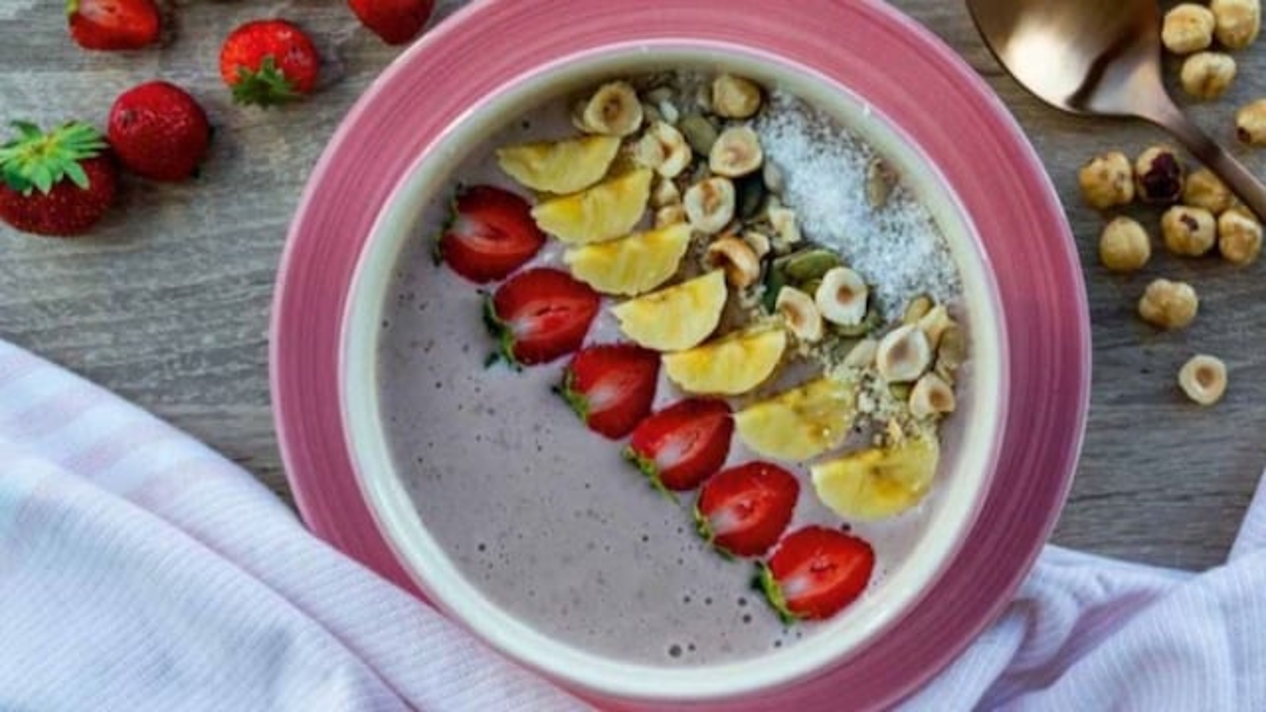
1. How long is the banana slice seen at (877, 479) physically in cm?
approx. 3.0 cm
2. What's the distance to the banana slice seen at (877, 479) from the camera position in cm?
approx. 70.2 cm
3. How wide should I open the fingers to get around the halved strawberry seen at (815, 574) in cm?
approx. 2.1 cm
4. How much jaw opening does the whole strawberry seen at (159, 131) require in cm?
approx. 2.4 cm
